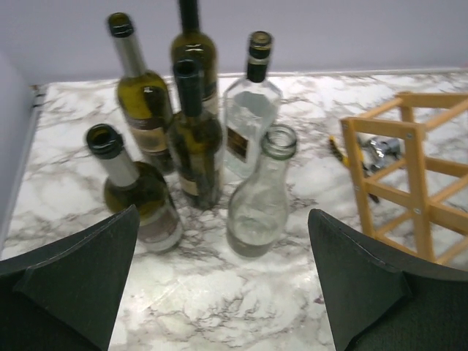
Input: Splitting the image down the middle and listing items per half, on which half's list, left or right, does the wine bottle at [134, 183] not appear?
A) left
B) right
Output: B) right
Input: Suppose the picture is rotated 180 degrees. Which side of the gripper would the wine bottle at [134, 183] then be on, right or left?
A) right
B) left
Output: A) right
